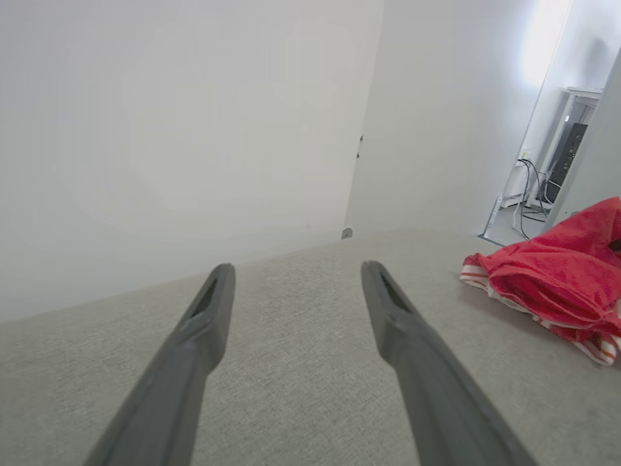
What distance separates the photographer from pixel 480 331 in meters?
0.288

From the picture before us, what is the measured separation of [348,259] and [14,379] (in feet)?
1.018

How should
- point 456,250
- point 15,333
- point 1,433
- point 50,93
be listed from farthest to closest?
1. point 456,250
2. point 50,93
3. point 15,333
4. point 1,433

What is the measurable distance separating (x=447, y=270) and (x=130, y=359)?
0.341 m

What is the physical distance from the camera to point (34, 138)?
0.301 m

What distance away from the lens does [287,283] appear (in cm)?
32.2

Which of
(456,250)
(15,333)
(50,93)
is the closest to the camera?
(15,333)

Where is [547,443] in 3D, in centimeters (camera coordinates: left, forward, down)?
(-14.7, 19.9, 13.1)

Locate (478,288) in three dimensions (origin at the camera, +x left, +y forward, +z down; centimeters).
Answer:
(-18.6, 35.9, 6.1)

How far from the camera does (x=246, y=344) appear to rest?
9.32 inches

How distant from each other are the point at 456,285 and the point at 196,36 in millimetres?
411

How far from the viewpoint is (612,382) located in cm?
25.7

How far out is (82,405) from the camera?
18.0 centimetres

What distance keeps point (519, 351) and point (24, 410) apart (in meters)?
0.354

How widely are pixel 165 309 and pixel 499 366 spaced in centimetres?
27.2

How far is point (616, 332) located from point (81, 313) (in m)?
0.474

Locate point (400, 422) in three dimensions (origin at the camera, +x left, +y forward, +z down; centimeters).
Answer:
(-5.4, 19.6, 11.4)

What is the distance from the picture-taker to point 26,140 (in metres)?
0.297

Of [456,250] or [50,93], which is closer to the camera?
[50,93]

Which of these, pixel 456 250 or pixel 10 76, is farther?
pixel 456 250

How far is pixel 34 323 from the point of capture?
0.236 m

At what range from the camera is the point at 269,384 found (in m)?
0.207

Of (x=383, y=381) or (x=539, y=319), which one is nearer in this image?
(x=383, y=381)
